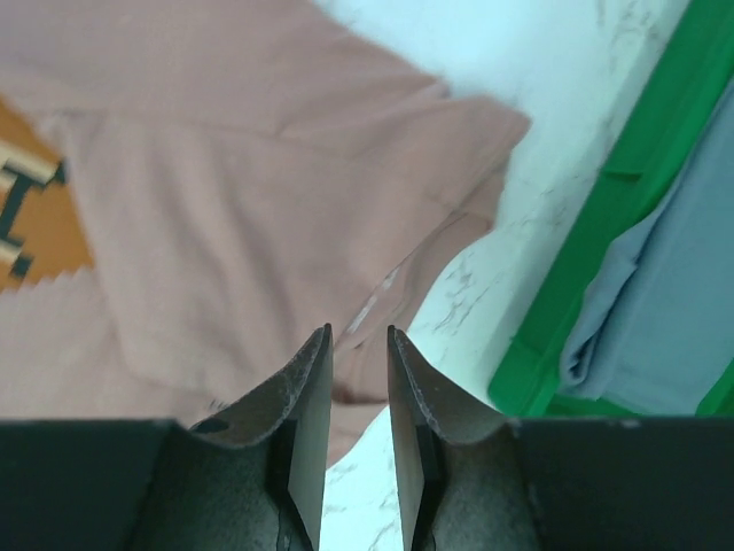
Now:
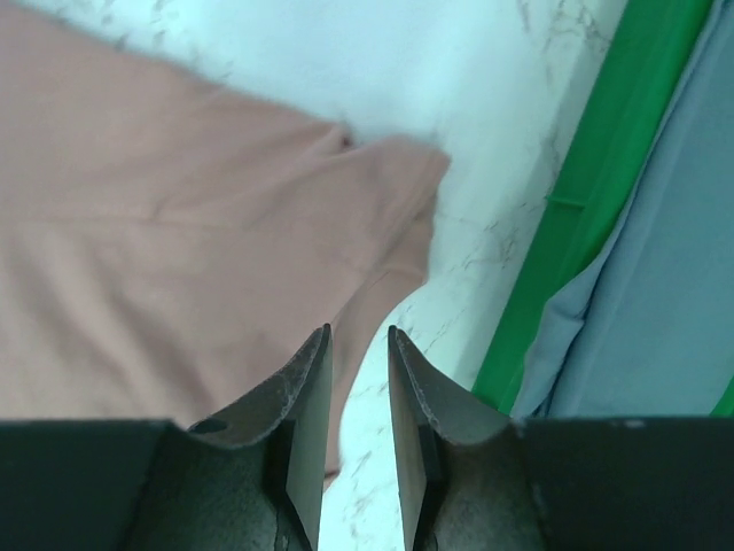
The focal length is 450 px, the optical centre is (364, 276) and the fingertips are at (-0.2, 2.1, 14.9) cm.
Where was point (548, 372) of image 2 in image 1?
[604, 305]
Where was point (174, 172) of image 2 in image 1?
[300, 96]
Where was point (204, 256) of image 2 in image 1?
[313, 175]
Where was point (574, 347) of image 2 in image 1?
[626, 287]
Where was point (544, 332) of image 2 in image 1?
[606, 267]
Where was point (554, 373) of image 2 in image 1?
[608, 308]
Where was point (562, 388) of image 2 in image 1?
[613, 323]
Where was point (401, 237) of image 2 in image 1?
[481, 184]
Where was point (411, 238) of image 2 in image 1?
[488, 187]
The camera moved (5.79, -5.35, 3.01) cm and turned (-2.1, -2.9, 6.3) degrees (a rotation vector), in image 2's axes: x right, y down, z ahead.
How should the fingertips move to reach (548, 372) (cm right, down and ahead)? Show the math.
In image 1: (604, 305)
Lens distortion: small
With the camera's turn undone = (604, 305) rotated by (2.1, 2.9, -6.3) degrees = (635, 261)
Disparity in y = 261 - 372 = -111 px
Pixels from centre = 261 - 276 = -15 px
Depth = (focal length × move down - pixels from centre × move ahead) / disparity = (450 × (-5.35) - (-15) × 3.01) / (-111) = (-2407.5 - (-45.15)) / (-111) = -2362.35 / (-111) = 21.3 cm
Right of the camera = (x - centre x) × depth / focal length = (548 - 364) × 21.3 / 450 = 8.7 cm
Down from the camera = (y - centre y) × depth / focal length = (372 - 276) × 21.3 / 450 = 4.5 cm
From the fingertips = (right, down, depth) - fingertips = (8.7, 4.5, 21.3) - (-0.2, 2.1, 14.9) = (8.9, 2.4, 6.4) cm
Is that point where the fingertips would close? no
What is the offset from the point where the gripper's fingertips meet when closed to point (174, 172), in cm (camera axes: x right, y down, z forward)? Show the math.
In image 1: (300, 96)
Lens distortion: small
With the camera's turn undone = (300, 96) rotated by (2.1, 2.9, -6.3) degrees = (302, 85)
Disparity in x = 302 - 174 = 128 px
Pixels from centre = 302 - 364 = -62 px
Depth = (focal length × move right - pixels from centre × move ahead) / disparity = (450 × 5.79 - (-62) × 3.01) / 128 = (2605.5 - (-186.62)) / 128 = 2792.12 / 128 = 21.8 cm
Right of the camera = (x - centre x) × depth / focal length = (174 - 364) × 21.8 / 450 = -9.2 cm
Down from the camera = (y - centre y) × depth / focal length = (172 - 276) × 21.8 / 450 = -5.0 cm
From the fingertips = (right, down, depth) - fingertips = (-9.2, -5.0, 21.8) - (-0.2, 2.1, 14.9) = (-9.0, -7.1, 6.9) cm
Is that point where the fingertips would close? no
